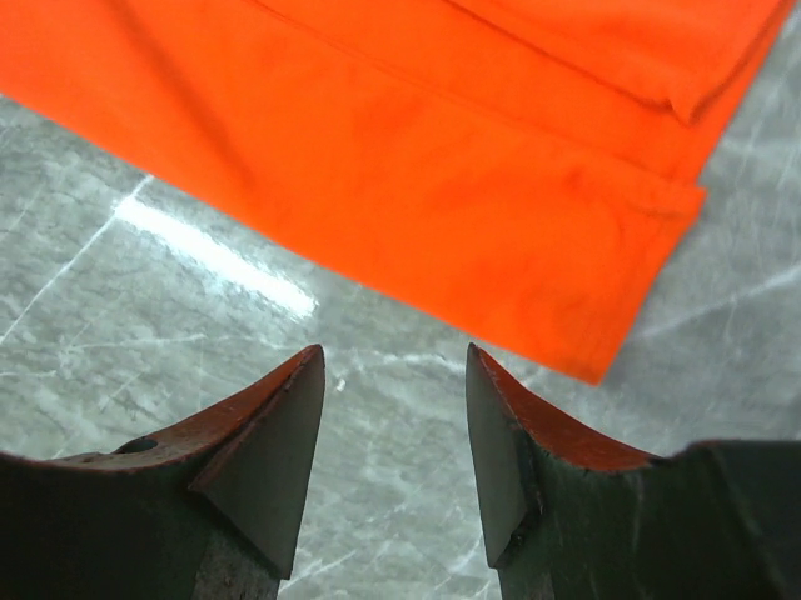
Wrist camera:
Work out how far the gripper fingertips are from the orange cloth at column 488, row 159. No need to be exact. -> That's about 12 centimeters.
